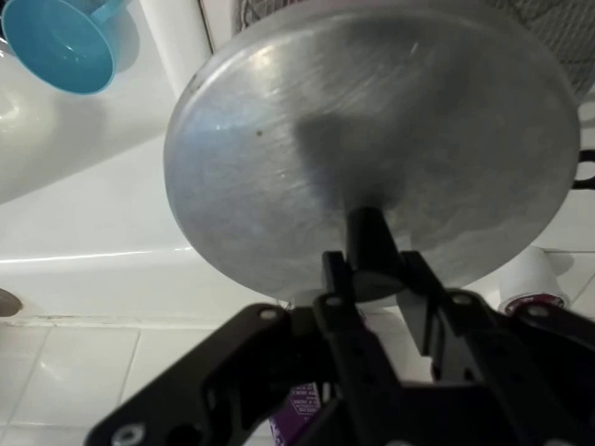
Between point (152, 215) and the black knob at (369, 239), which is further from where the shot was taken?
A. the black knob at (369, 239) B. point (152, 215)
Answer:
B
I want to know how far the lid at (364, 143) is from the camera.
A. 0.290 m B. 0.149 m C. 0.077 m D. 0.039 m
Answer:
B
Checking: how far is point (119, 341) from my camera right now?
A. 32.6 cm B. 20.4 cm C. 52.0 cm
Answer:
C
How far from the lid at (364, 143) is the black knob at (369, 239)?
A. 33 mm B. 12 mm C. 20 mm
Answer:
A
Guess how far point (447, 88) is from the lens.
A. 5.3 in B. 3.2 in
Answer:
A
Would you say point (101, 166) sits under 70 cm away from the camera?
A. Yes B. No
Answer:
A
